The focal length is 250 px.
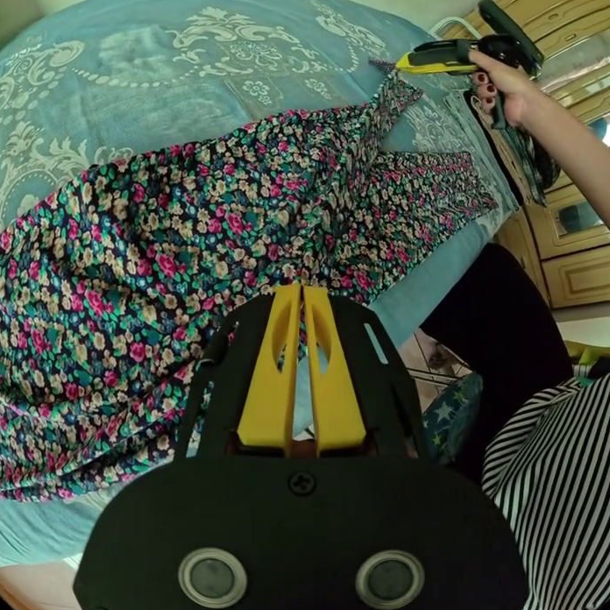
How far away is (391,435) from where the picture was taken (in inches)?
2.47

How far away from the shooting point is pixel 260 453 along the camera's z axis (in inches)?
2.45

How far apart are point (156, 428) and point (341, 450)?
0.231 m

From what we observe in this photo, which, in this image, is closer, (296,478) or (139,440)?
(296,478)

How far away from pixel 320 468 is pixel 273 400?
0.089ft

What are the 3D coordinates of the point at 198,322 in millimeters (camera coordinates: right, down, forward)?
(-104, 18, 228)

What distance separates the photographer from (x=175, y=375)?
21.3cm

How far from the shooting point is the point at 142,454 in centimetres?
19.1

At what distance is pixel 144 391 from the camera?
0.681ft

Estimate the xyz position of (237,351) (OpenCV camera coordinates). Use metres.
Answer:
(-0.024, 0.017, 0.086)

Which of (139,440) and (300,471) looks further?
(139,440)

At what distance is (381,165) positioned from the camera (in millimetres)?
378

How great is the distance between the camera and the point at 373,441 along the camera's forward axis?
0.062m

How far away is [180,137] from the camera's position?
0.254m

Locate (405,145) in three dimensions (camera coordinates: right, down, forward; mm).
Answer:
(214, -335, 432)

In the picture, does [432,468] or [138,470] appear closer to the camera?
[432,468]

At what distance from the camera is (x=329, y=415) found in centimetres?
6.9

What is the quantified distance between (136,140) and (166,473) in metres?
0.363

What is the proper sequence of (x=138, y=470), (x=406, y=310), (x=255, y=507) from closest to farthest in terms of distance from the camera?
(x=255, y=507) → (x=138, y=470) → (x=406, y=310)

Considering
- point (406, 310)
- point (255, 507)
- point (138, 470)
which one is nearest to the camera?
point (255, 507)

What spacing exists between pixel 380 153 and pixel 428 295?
272mm

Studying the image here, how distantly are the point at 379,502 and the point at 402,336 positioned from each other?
35.9cm
